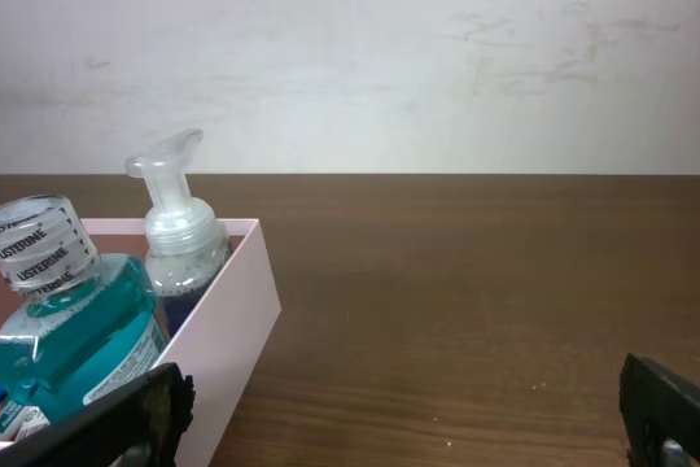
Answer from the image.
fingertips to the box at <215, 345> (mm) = 202
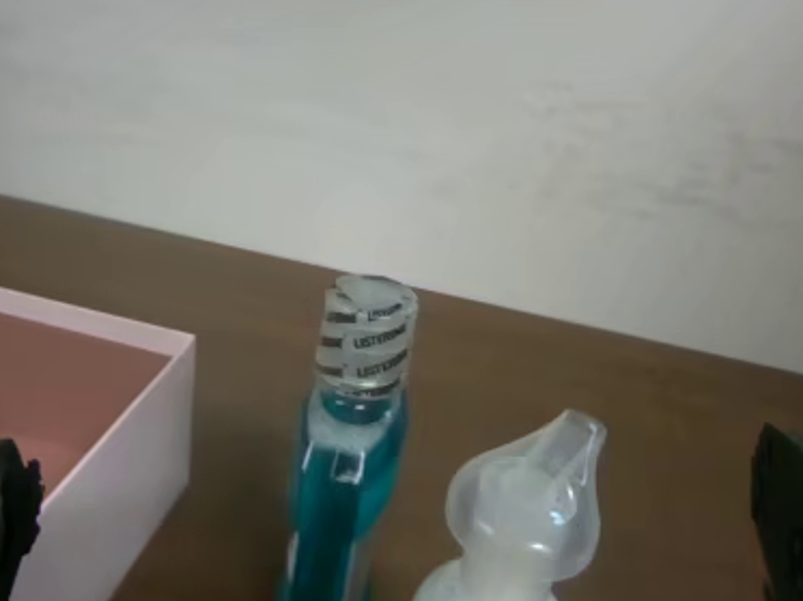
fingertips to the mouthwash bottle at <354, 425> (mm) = 140
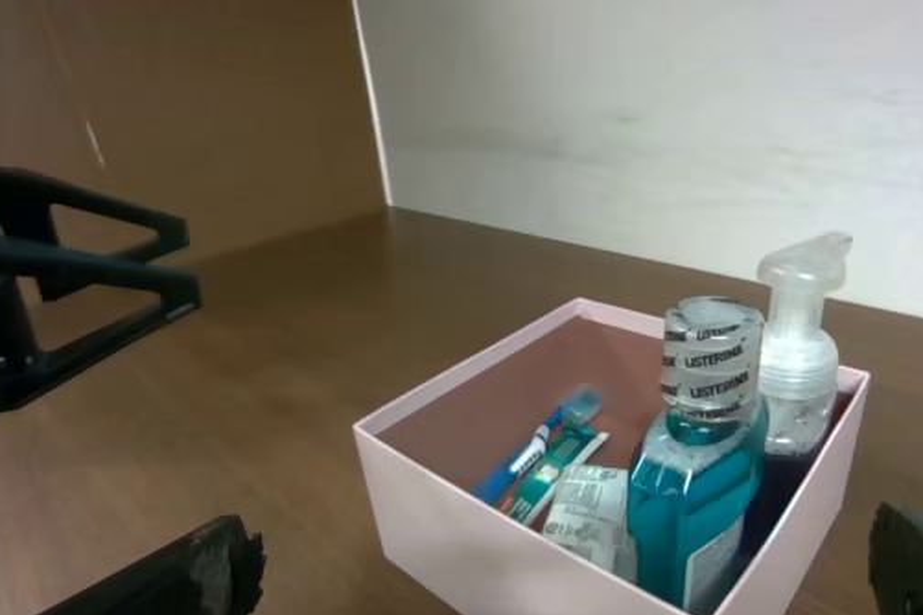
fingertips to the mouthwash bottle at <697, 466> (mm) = 111
